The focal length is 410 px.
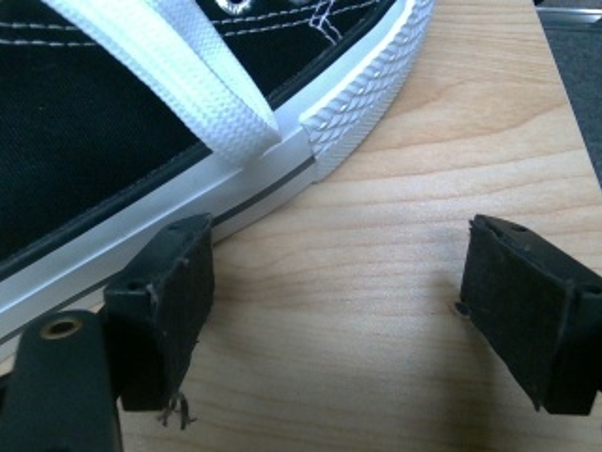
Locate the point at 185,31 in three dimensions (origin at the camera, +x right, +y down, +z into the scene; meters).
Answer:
(-0.022, -0.036, 0.076)

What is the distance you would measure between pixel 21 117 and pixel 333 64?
68mm

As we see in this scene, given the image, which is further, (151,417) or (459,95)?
(459,95)

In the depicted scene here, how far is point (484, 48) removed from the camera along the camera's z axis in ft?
0.499

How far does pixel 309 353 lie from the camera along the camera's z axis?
3.92 inches

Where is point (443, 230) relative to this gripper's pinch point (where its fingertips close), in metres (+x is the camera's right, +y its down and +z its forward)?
(0.032, -0.005, 0.003)

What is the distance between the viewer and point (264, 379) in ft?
0.317

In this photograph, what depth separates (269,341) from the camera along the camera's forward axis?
10.1 centimetres

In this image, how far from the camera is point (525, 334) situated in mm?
71

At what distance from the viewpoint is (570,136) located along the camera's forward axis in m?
0.131

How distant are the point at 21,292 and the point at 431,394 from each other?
0.092 metres

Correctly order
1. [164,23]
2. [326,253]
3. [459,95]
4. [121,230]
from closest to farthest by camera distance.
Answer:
[164,23]
[121,230]
[326,253]
[459,95]

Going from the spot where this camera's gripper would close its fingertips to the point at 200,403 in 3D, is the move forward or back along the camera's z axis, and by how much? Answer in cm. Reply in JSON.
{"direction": "back", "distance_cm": 1.9}

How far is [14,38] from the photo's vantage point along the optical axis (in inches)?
2.84

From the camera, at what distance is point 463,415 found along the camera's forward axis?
0.093 meters

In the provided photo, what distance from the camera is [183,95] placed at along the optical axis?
0.222ft

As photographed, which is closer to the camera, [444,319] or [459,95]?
[444,319]

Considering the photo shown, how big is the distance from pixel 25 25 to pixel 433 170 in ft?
0.348

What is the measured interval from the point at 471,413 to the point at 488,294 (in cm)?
3.1

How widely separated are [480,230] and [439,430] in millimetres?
46

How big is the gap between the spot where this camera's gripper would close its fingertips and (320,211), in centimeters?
1.2

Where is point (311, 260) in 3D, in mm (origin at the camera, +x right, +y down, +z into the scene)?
(3, 9, 111)

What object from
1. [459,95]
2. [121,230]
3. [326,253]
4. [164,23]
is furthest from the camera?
[459,95]

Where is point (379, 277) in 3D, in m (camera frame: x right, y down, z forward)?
(0.021, 0.014, 0.109)

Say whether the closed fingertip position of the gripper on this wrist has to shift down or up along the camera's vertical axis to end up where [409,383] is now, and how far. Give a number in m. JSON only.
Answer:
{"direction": "down", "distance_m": 0.031}

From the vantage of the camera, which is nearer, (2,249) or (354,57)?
(2,249)

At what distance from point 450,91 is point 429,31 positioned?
33mm
